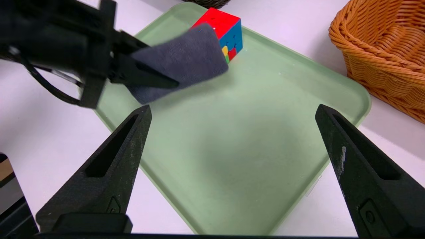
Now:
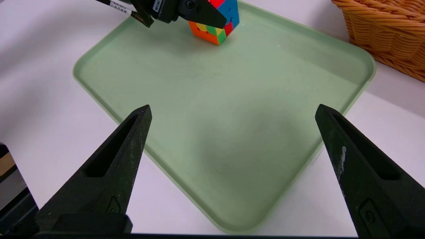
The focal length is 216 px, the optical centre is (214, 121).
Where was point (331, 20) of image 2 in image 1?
[330, 51]
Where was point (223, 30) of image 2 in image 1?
[226, 55]
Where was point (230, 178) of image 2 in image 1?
[227, 204]
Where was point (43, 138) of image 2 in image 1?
[45, 151]
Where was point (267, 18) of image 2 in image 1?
[269, 45]
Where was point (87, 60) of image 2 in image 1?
hidden
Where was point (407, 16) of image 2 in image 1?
[401, 64]
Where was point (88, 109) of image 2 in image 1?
[91, 125]
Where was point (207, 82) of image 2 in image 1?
[209, 106]
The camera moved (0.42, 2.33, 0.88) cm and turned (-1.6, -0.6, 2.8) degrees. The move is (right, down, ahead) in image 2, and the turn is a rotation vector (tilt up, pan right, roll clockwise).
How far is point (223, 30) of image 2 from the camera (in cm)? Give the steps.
Match in image 1: (226, 55)
Lens distortion: small
With the camera's turn undone = (226, 55) rotated by (1.6, 0.6, -2.8) degrees = (225, 48)
Parallax in y = 48 − 30 = 18 px
Pixels from centre = 48 − 121 = -73 px
Depth = (focal length × move down − pixels from centre × move ahead) ÷ parallax = (216 × 2.33 − (-73) × 0.88) ÷ 18 = (503.28 − (-64.24)) ÷ 18 = 567.52 ÷ 18 = 31.5 cm
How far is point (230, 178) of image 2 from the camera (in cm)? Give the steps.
Match in image 1: (227, 204)
Lens distortion: small
With the camera's turn undone = (227, 204) rotated by (1.6, 0.6, -2.8) degrees = (233, 196)
Parallax in y = 196 − 178 = 18 px
Pixels from centre = 196 − 121 = 75 px
Depth = (focal length × move down − pixels from centre × move ahead) ÷ parallax = (216 × 2.33 − 75 × 0.88) ÷ 18 = (503.28 − 66) ÷ 18 = 437.28 ÷ 18 = 24.3 cm
